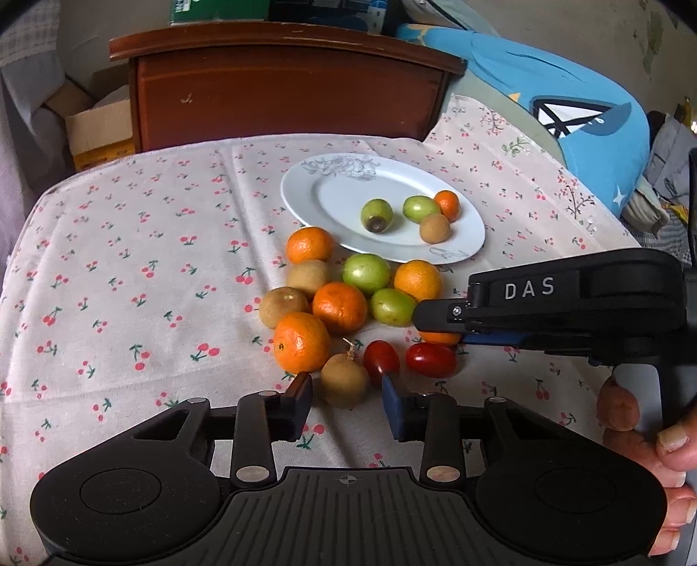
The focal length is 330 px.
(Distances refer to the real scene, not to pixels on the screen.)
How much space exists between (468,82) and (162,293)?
0.498m

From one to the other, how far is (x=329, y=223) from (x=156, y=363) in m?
0.170

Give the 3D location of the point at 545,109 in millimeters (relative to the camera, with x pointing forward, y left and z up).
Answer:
(297, -245, 238)

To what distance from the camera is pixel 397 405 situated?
0.348ft

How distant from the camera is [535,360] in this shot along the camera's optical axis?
0.208m

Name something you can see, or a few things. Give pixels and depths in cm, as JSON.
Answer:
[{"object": "white plate", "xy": [313, 196], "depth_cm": 29.3}, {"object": "brown fruit", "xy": [344, 379], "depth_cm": 14.7}, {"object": "cherry-print tablecloth", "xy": [131, 261], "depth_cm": 20.8}, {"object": "red tomatoes", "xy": [431, 359], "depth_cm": 17.8}]

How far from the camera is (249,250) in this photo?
0.781 ft

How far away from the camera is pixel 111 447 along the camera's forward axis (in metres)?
0.057

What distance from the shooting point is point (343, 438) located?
0.153m

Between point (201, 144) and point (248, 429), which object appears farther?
point (201, 144)

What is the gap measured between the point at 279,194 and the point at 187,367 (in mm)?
197

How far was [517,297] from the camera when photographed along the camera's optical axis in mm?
104

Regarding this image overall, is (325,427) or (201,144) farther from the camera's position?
(201,144)

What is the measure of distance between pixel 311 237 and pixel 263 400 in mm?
143

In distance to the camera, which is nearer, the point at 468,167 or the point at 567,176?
the point at 567,176

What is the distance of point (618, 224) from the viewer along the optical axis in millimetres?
265

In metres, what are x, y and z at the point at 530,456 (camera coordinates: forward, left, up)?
(0.061, -0.042, -0.036)

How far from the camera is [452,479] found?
0.192 feet
